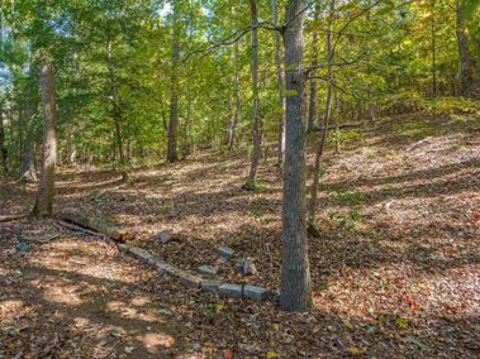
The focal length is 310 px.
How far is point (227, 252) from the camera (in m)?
5.348
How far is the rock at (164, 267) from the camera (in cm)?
504.3
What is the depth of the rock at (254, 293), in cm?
417.6
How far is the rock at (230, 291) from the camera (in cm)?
430.5
